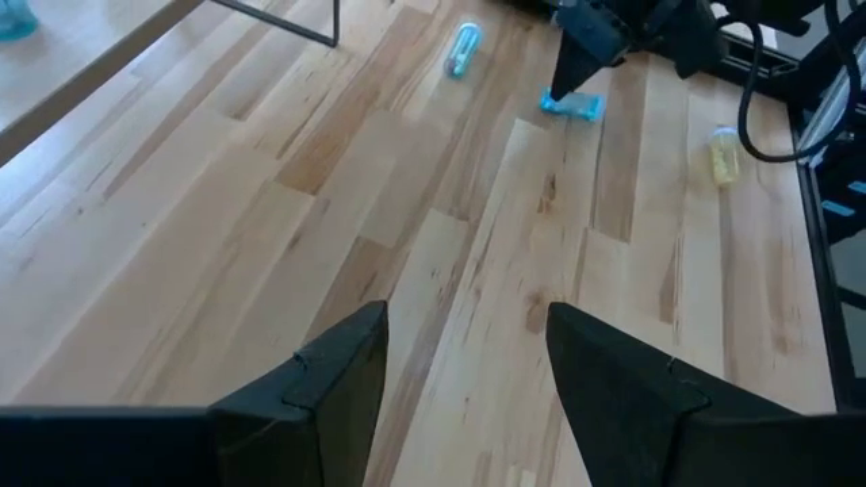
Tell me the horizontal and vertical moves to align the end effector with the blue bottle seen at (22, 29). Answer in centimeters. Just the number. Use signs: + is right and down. [-19.6, -8.0]
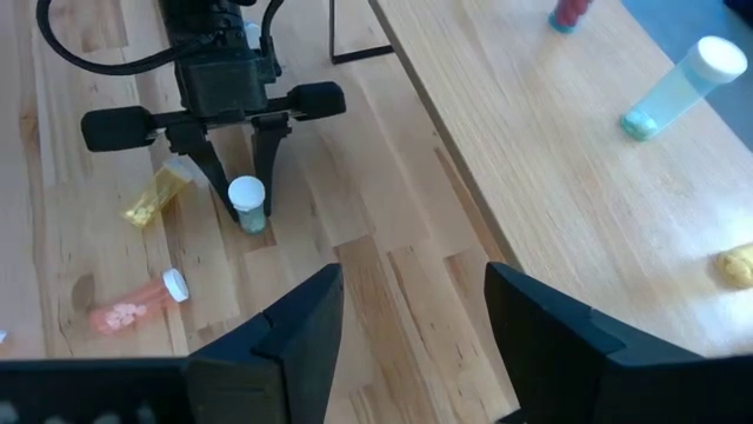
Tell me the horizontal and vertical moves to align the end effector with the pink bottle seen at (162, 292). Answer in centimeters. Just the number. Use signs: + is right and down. [-18.9, 11.2]
